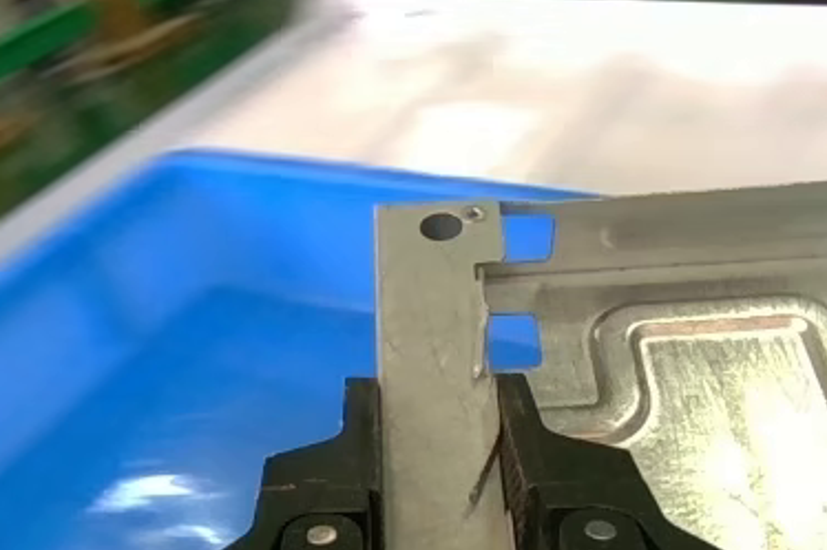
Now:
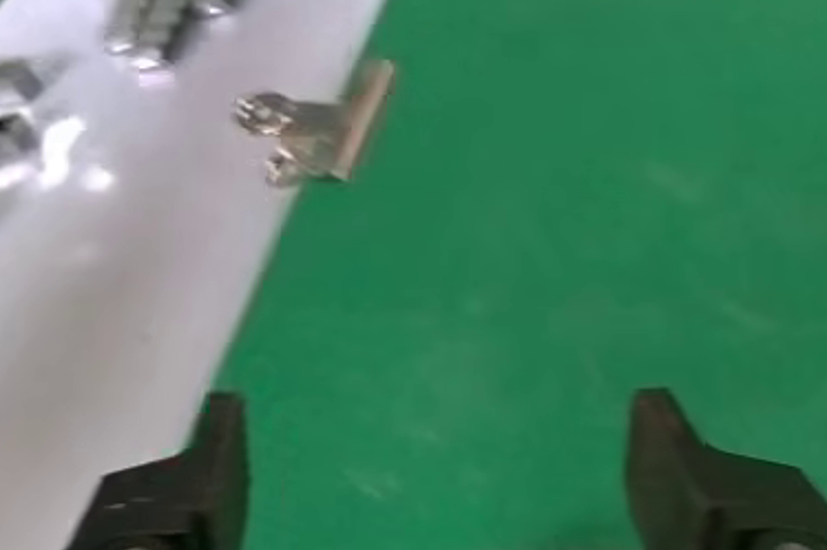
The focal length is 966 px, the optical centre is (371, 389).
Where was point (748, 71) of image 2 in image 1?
out of view
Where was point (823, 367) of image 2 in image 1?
out of view
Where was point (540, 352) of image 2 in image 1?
out of view
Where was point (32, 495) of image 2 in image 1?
out of view
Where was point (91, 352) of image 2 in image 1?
out of view
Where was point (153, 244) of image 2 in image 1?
out of view
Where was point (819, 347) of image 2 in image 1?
out of view
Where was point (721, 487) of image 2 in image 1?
on the gripper
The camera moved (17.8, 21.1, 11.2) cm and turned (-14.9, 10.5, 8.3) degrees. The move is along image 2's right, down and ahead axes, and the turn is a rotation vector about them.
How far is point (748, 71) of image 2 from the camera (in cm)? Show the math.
Match in image 1: out of view, so can't triangulate
Depth by eye ≈ 35.2 cm
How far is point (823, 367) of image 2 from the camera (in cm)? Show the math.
Match in image 1: out of view, so can't triangulate
Depth by eye ≈ 26.8 cm
